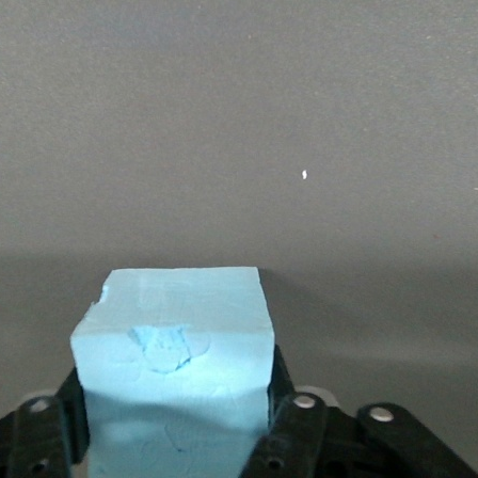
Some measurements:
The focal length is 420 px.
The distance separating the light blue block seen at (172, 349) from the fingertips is 2in.
